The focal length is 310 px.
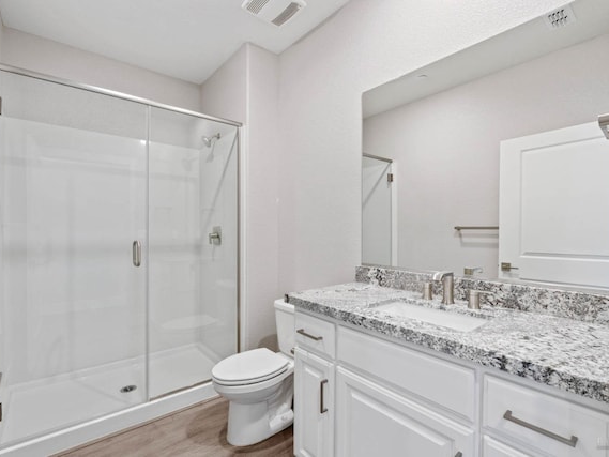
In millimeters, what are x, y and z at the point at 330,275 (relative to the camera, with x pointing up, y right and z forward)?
(-312, 167, 2065)

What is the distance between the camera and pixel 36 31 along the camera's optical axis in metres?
2.15

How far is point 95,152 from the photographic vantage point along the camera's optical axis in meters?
2.27

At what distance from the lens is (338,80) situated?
6.53 ft

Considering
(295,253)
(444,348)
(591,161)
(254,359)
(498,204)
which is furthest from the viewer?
(295,253)

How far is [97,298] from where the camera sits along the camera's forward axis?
2359mm

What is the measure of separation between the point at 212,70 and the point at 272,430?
112 inches

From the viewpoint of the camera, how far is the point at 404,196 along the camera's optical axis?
5.62ft

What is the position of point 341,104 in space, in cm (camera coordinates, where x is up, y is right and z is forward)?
(78, 23, 197)

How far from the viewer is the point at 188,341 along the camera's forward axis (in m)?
2.50

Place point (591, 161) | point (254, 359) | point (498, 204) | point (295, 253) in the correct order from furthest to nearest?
1. point (295, 253)
2. point (254, 359)
3. point (498, 204)
4. point (591, 161)

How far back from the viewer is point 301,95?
7.45 feet

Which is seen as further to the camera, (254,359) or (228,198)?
(228,198)

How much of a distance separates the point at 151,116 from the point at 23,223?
42.2 inches

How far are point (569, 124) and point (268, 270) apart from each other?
76.5 inches

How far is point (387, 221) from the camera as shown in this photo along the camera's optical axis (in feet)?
5.82

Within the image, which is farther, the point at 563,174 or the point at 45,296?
the point at 45,296

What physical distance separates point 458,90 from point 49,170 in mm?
2601

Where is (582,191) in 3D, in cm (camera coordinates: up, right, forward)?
(13, 99, 115)

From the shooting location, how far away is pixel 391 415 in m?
1.07

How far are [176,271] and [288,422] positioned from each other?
1.43 m

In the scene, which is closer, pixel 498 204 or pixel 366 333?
pixel 366 333

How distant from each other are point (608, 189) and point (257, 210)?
193 cm
